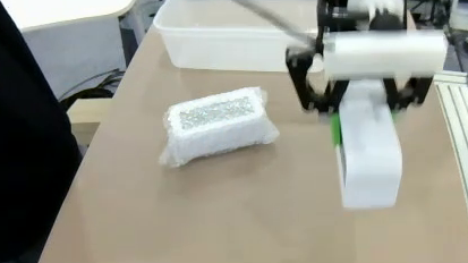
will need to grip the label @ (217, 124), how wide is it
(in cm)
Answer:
9.0 centimeters
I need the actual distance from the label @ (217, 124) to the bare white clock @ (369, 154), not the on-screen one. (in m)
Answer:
Close to 0.300 meters.
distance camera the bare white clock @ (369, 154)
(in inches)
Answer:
I'd estimate 12.8 inches.
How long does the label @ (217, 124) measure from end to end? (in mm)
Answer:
That's around 150 millimeters.
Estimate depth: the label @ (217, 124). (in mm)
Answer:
It's about 588 millimeters away.
